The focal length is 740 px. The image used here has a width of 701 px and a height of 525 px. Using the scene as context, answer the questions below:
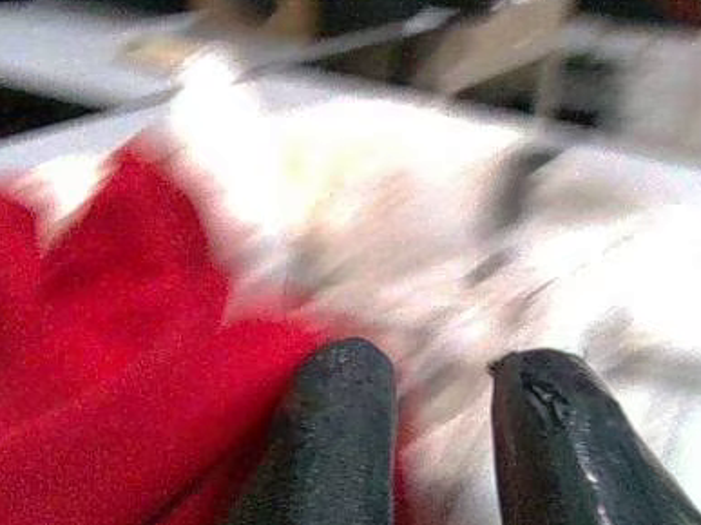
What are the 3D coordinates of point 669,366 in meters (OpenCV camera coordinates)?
(0.070, 0.023, 0.159)

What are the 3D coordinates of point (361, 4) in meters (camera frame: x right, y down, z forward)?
(0.014, -0.326, 0.967)

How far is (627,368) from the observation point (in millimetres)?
159

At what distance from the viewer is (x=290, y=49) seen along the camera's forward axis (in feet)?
2.91

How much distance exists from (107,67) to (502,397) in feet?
2.68

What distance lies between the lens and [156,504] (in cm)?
8.0

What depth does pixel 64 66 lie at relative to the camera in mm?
829

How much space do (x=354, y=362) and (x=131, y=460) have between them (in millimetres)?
27

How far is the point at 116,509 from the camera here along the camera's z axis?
78mm

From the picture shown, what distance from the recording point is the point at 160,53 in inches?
32.98

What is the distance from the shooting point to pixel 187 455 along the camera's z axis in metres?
0.08

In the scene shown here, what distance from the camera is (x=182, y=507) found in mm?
82

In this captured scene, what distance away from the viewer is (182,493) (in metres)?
0.08

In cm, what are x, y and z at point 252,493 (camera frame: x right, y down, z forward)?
(-0.9, 2.1, 6.6)
